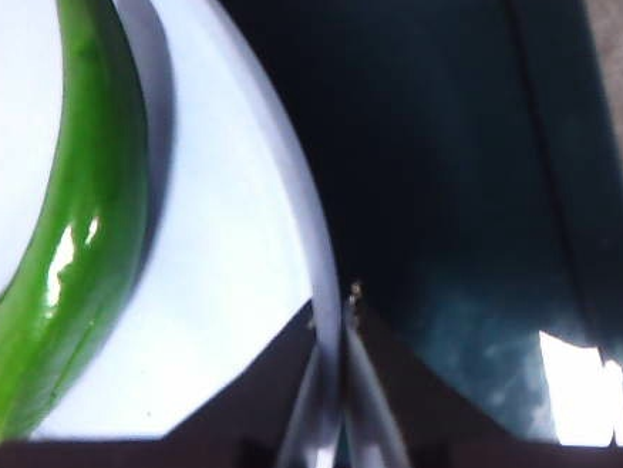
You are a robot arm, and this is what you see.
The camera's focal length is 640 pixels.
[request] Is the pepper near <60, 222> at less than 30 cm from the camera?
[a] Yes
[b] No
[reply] [a]
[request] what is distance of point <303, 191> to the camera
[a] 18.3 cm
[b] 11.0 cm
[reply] [b]
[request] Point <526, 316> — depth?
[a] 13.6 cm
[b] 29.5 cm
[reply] [a]
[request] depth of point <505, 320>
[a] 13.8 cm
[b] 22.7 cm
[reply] [a]
